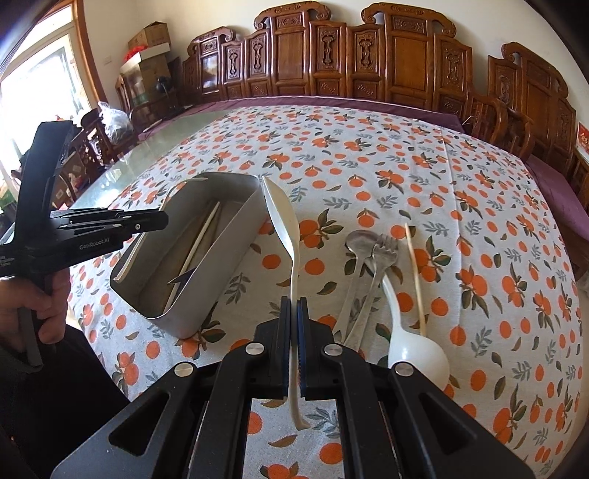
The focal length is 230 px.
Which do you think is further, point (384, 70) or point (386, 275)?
point (384, 70)

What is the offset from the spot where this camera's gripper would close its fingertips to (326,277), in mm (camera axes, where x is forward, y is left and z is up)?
(103, -33, 6)

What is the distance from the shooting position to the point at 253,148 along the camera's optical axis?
446 millimetres

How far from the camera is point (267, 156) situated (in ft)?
1.359

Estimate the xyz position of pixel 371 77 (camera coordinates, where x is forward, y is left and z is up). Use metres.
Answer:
(0.914, -0.424, 0.920)

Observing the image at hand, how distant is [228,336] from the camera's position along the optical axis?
0.203 metres

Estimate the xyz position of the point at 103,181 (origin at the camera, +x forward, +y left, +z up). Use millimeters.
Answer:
(558, 665, 236)

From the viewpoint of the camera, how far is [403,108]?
869mm

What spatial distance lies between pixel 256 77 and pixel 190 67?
0.733m

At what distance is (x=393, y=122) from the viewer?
0.488m

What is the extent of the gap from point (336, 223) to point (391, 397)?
0.771 ft

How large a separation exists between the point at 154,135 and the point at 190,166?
56.2 centimetres

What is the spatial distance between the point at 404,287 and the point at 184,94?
219.1 centimetres

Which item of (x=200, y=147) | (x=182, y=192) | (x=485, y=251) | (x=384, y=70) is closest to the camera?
(x=485, y=251)

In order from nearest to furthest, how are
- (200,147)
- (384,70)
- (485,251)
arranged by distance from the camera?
(485,251) → (200,147) → (384,70)

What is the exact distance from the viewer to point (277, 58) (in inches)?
41.47

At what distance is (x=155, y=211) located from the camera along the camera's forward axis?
0.193 m

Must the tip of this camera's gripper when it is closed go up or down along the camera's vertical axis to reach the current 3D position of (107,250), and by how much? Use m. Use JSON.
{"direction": "up", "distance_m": 0.035}

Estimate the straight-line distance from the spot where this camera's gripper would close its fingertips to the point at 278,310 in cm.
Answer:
9.1

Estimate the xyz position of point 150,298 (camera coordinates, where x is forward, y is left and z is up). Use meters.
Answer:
(0.239, 0.179, -0.063)

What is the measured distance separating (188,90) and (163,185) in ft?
5.725

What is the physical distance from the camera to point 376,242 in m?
0.238

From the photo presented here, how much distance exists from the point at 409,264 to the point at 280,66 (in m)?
1.456

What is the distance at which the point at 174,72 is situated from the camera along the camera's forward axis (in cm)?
136.7

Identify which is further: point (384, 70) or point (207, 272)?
point (384, 70)

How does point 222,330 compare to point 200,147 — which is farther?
point 200,147

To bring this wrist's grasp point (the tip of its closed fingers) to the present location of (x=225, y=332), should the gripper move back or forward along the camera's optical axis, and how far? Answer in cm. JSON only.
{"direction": "forward", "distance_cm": 7.6}
